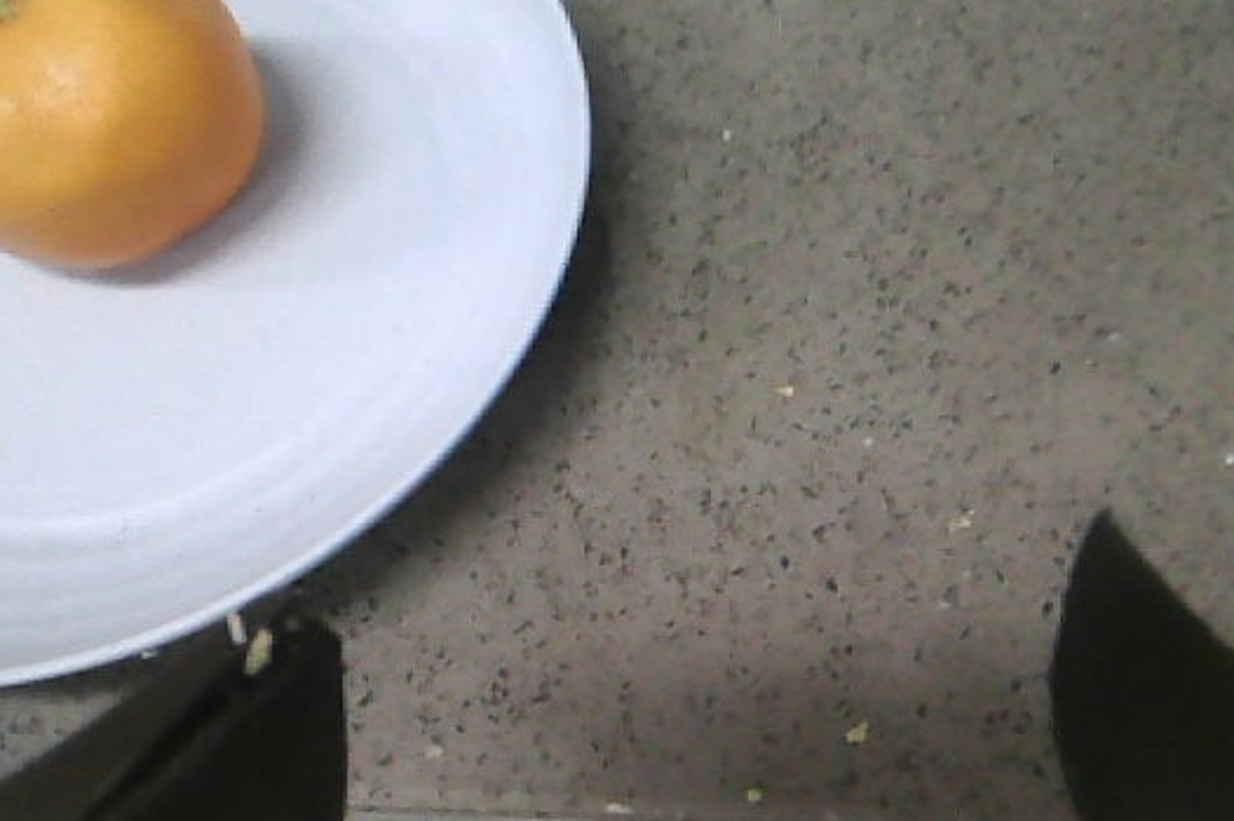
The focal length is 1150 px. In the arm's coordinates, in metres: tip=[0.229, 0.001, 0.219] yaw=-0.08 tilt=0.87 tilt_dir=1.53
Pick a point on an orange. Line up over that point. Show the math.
Orange: pixel (92, 85)
Spot straight below the gripper: (725, 817)
Gap right in the picture: about -0.117 m
Gap up in the picture: about 0.127 m
Picture right, in the arm's axes = (cos(yaw), sin(yaw)) = (cos(-0.08), sin(-0.08)) = (0.997, -0.080)
Picture up, in the arm's axes = (-sin(yaw), cos(yaw)) = (0.080, 0.997)
Move = gap right * picture right + gap up * picture up = -0.117 * (0.997, -0.080) + 0.127 * (0.080, 0.997) = (-0.106, 0.136) m
Goal = tip + move = (0.229, 0.001) + (-0.106, 0.136) = (0.123, 0.137) m
Length of the move = sqrt((-0.106)^2 + 0.136^2) = 0.172 m
Lined up already (within 0.02 m)? 0.172 >= 0.02, so no
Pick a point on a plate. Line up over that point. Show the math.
Plate: pixel (160, 437)
Spot straight below the gripper: (725, 817)
Gap right in the picture: about -0.119 m
Gap up in the picture: about 0.079 m
Picture right, in the arm's axes = (cos(yaw), sin(yaw)) = (cos(-0.08), sin(-0.08)) = (0.997, -0.080)
Picture up, in the arm's axes = (-sin(yaw), cos(yaw)) = (0.080, 0.997)
Move = gap right * picture right + gap up * picture up = -0.119 * (0.997, -0.080) + 0.079 * (0.080, 0.997) = (-0.112, 0.088) m
Goal = tip + move = (0.229, 0.001) + (-0.112, 0.088) = (0.117, 0.089) m
Length of the move = sqrt((-0.112)^2 + 0.088^2) = 0.142 m
Lined up already (within 0.02 m)? 0.142 >= 0.02, so no
